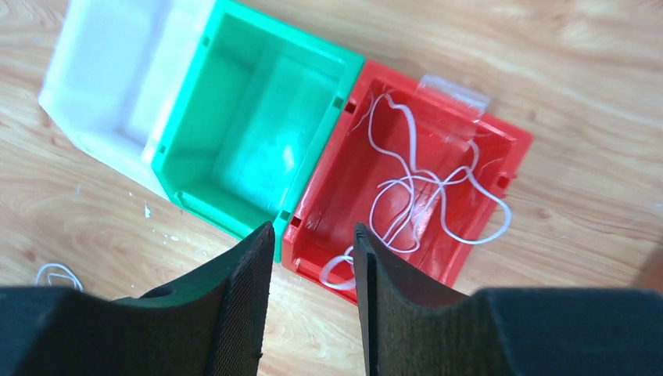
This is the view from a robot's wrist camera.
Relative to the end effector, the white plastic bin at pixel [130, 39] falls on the left.
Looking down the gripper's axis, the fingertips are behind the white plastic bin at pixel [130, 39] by 23.4 cm.
